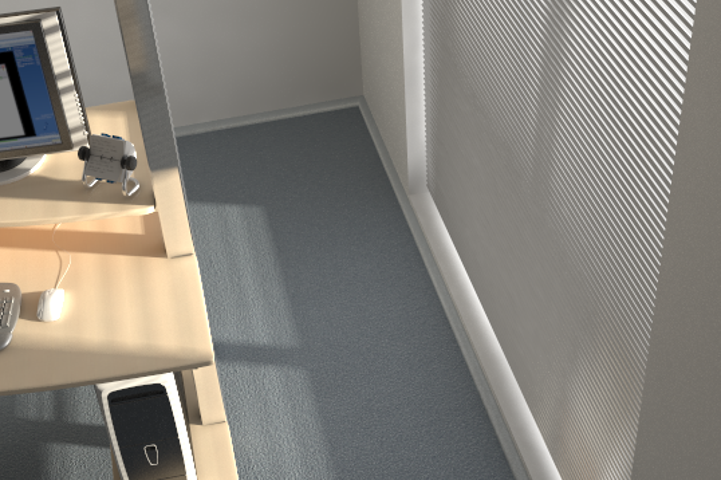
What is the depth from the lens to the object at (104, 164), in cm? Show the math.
Edge pixels: (124, 139), (125, 196)
True span parallel to the image plane: about 13.9 cm
Span in pixels = sqrt((125 - 124)^2 + (196 - 139)^2) = 57 px
Focal length: about 1190 px
Depth = focal length * true span / span in pixels = 1190 * 13.9 / 57 = 290.2 cm
